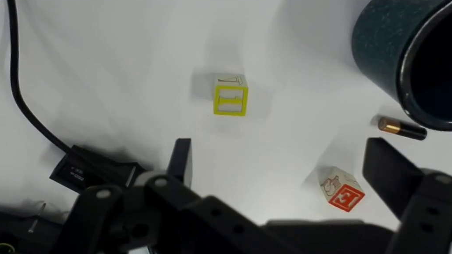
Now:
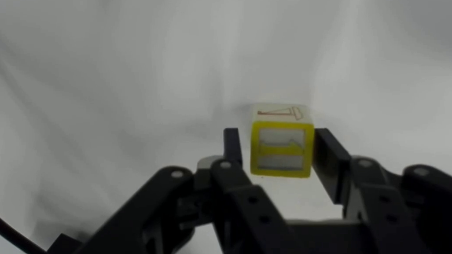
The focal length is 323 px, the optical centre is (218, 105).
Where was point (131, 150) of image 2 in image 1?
[125, 92]
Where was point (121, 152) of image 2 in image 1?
[118, 93]
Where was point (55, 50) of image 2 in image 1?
[79, 24]
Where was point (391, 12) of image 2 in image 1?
[285, 27]
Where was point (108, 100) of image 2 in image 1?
[113, 59]
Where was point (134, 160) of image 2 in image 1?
[126, 99]
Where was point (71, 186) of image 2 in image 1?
[80, 113]
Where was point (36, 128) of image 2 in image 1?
[59, 73]
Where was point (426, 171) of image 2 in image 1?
on the gripper
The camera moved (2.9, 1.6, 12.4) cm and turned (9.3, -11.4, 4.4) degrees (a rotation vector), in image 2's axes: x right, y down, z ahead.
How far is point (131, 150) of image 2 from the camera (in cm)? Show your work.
Same point in image 1: (125, 92)
Lens distortion: small
With the camera's turn undone = (125, 92) rotated by (-9.3, 11.4, -4.4) degrees = (193, 149)
Parallax in x = 193 - 131 = 62 px
Pixels from centre = 193 - 218 = -25 px
Depth = (focal length · move right - pixels from centre · move ahead) / parallax = (323 · 2.9 - (-25) · 12.4) / 62 = (936.7 - (-310)) / 62 = 1246.7 / 62 = 20.1 cm
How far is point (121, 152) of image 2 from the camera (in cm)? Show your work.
Same point in image 1: (118, 93)
Lens distortion: small
With the camera's turn undone = (118, 93) rotated by (-9.3, 11.4, -4.4) degrees = (186, 150)
Parallax in x = 186 - 121 = 65 px
Pixels from centre = 186 - 218 = -32 px
Depth = (focal length · move right - pixels from centre · move ahead) / parallax = (323 · 2.9 - (-32) · 12.4) / 65 = (936.7 - (-396.8)) / 65 = 1333.5 / 65 = 20.5 cm
